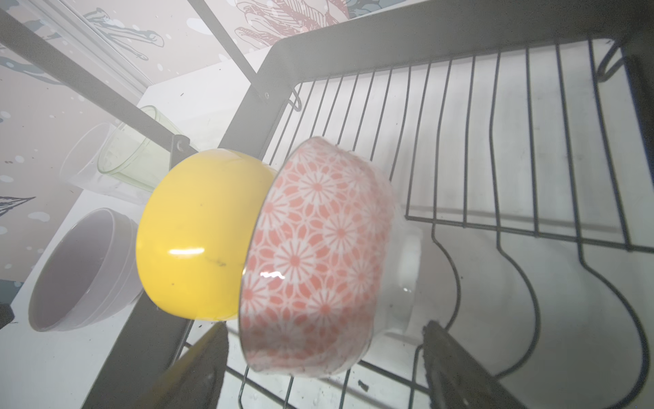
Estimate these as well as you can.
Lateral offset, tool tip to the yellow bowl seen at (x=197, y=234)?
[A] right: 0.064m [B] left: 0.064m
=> [B] left: 0.064m
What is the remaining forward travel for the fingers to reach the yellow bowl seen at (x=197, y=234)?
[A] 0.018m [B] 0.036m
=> [B] 0.036m
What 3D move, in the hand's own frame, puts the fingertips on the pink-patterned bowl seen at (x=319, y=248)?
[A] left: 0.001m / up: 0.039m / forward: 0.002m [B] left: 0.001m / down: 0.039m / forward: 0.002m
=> [A] left: 0.001m / up: 0.039m / forward: 0.002m
